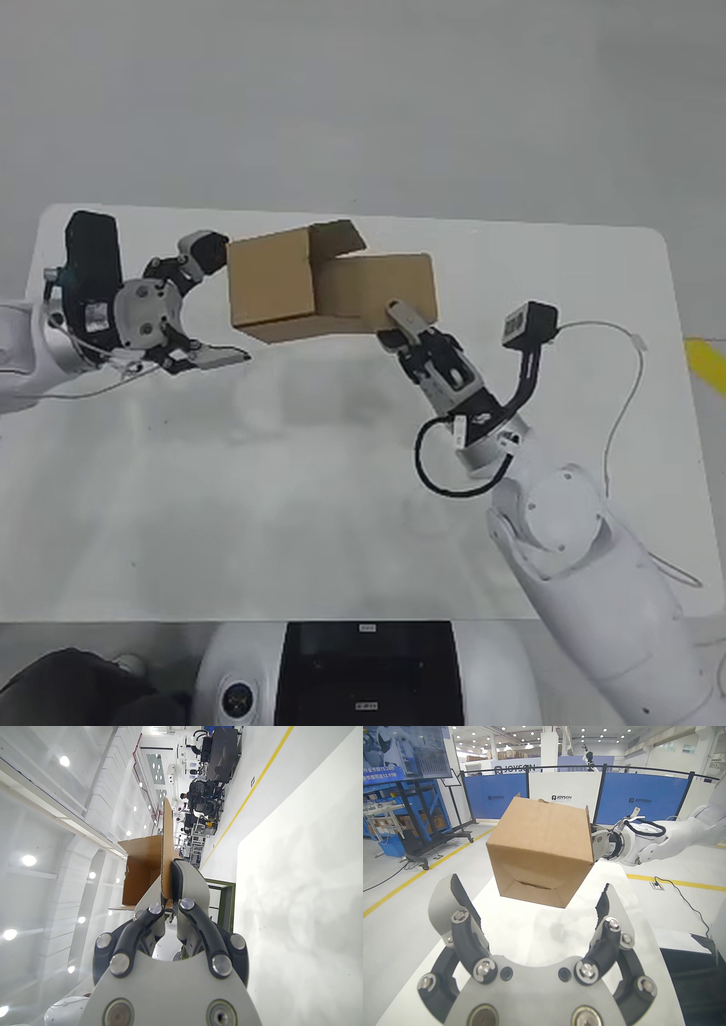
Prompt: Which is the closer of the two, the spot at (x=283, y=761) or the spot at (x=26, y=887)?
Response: The spot at (x=283, y=761).

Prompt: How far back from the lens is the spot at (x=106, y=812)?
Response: 14.9 feet.

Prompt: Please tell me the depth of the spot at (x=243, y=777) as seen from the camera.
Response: 8.8 feet.

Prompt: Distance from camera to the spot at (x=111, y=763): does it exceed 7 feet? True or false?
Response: True.

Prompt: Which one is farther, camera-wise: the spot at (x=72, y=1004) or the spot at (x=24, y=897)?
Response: The spot at (x=24, y=897).

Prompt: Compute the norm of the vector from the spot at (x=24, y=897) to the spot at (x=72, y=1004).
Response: 13.5 feet.

